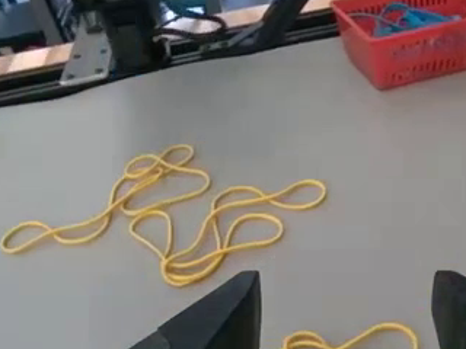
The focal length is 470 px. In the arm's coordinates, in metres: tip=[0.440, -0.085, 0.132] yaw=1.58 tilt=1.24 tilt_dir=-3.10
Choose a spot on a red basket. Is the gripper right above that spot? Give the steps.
Red basket: pixel (404, 57)
Spot straight below the gripper: below the image
Error right in the image ≈ 0.074 m
Error up in the image ≈ 0.343 m
Image right, in the arm's axes = (cos(yaw), sin(yaw)) = (cos(1.58), sin(1.58)) = (-0.009, 1.000)
Image up, in the arm's axes = (-sin(yaw), cos(yaw)) = (-1.000, -0.009)
Move = error right × image right + error up × image up = 0.074 × (-0.009, 1.000) + 0.343 × (-1.000, -0.009) = (-0.344, 0.071) m
Target = tip + move = (0.440, -0.085) + (-0.344, 0.071) = (0.096, -0.014) m
Distance to move = √((-0.344)² + 0.071²) = 0.351 m
Lined up (within 0.02 m)? 0.351 ≥ 0.02, so no
